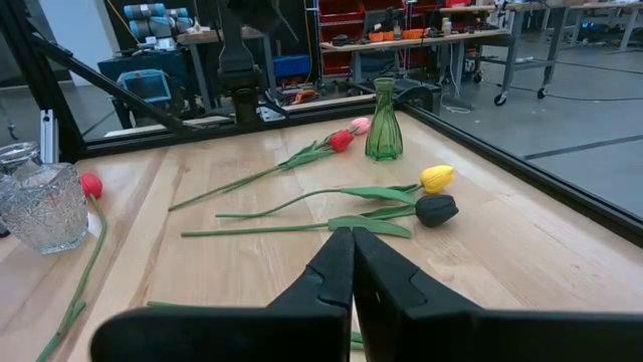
Input: State the up/down offset of the green stem @ <76, 305> from the gripper's pointing line in the gripper's frame. [cm] Answer in JSON. Use signs: + is down.
Output: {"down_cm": 16.6}
Input: Distance from the jaw tips to the leaf @ <392, 227> along the approach axis, in cm? Answer in JSON.
Output: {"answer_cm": 23.6}
Input: If I wanted my jaws lined up with the green vase @ <385, 147>, how far would I slide sideways, in cm? Answer in JSON. Use signs: + is right.
Output: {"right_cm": 9.2}
